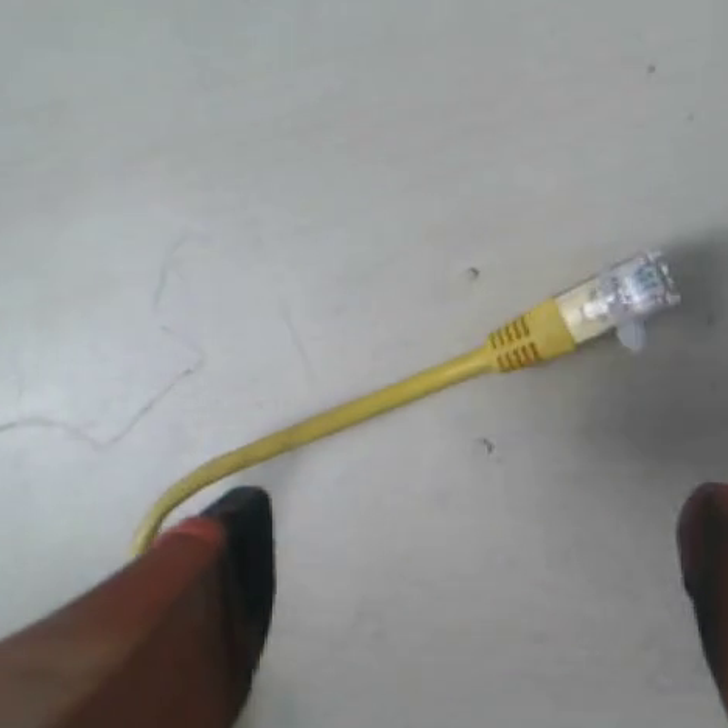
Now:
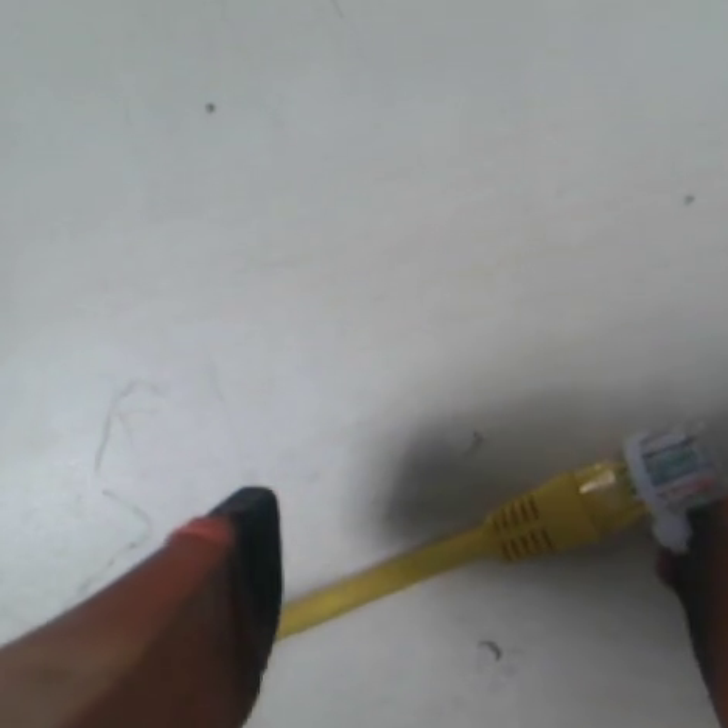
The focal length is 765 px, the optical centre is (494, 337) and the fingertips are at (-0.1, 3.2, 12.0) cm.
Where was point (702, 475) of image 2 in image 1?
[656, 291]
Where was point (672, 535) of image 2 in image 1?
[632, 338]
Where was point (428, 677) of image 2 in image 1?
[433, 470]
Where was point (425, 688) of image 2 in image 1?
[431, 478]
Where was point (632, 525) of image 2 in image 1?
[602, 334]
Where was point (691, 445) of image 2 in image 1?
[649, 268]
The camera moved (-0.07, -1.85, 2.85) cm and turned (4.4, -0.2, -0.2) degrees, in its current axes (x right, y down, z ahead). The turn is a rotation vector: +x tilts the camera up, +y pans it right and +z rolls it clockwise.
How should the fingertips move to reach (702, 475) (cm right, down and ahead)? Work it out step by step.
Same point in image 1: (656, 291)
Lens distortion: small
Without the rotation = (656, 291) rotated by (-4.4, 0.2, 0.2) degrees = (659, 350)
Parallax in y = 350 − 475 = -125 px
Pixels from centre = 350 − 337 = 13 px
Depth = (focal length × move down − pixels from centre × move ahead) ÷ parallax = (765 × (-1.85) − 13 × 2.85) ÷ (-125) = (-1415.25 − 37.05) ÷ (-125) = -1452.3 ÷ (-125) = 11.6 cm
Right of the camera = (x − centre x) × depth ÷ focal length = (702 − 494) × 11.6 ÷ 765 = 3.2 cm
Down from the camera = (y − centre y) × depth ÷ focal length = (475 − 337) × 11.6 ÷ 765 = 2.1 cm
From the fingertips = (right, down, depth) − fingertips = (3.2, 2.1, 11.6) − (-0.1, 3.2, 12.0) = (3.3, -1.1, -0.4) cm
Would closing now pinch that exact spot? maybe
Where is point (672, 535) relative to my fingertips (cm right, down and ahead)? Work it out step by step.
Same point in image 1: (632, 338)
Lens distortion: small
Without the rotation = (632, 338) rotated by (-4.4, 0.2, 0.2) degrees = (635, 397)
Parallax in y = 397 − 535 = -138 px
Pixels from centre = 397 − 337 = 60 px
Depth = (focal length × move down − pixels from centre × move ahead) ÷ parallax = (765 × (-1.85) − 60 × 2.85) ÷ (-138) = (-1415.25 − 171) ÷ (-138) = -1586.25 ÷ (-138) = 11.5 cm
Right of the camera = (x − centre x) × depth ÷ focal length = (672 − 494) × 11.5 ÷ 765 = 2.7 cm
Down from the camera = (y − centre y) × depth ÷ focal length = (535 − 337) × 11.5 ÷ 765 = 3.0 cm
From the fingertips = (right, down, depth) − fingertips = (2.7, 3.0, 11.5) − (-0.1, 3.2, 12.0) = (2.8, -0.2, -0.5) cm
Would closing now pinch that exact spot? maybe
